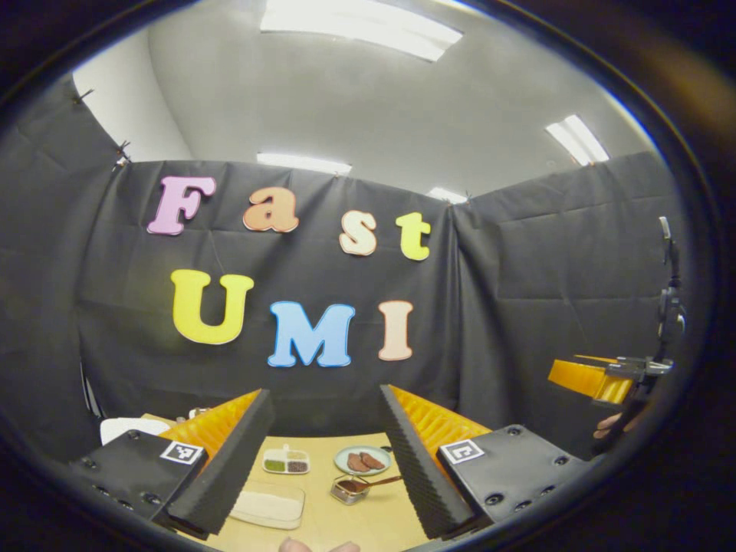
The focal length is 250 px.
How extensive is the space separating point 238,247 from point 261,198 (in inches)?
11.21

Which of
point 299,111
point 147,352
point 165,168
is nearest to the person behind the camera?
point 147,352

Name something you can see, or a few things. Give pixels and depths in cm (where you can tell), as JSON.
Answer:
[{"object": "divided dish", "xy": [287, 461], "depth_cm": 62.1}, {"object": "white rice cooker", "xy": [123, 425]}]

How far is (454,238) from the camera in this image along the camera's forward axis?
1.181 meters

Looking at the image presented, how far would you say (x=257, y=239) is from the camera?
0.964 meters

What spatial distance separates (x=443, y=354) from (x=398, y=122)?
2.375 m

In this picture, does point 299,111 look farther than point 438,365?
Yes

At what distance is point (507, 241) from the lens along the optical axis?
3.078 ft

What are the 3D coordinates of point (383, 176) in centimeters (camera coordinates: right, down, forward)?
(25.4, -149.2, 301.5)

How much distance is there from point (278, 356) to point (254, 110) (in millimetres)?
2673

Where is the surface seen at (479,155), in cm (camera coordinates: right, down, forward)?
(134.2, -153.6, 226.7)

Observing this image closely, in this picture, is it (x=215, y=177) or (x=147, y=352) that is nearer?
(x=147, y=352)

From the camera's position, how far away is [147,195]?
0.765 m

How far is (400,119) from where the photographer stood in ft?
6.490

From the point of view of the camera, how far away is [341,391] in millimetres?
984

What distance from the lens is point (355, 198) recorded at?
1132 mm

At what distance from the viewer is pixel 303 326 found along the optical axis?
97.1cm

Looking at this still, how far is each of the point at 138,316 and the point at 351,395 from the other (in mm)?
1047
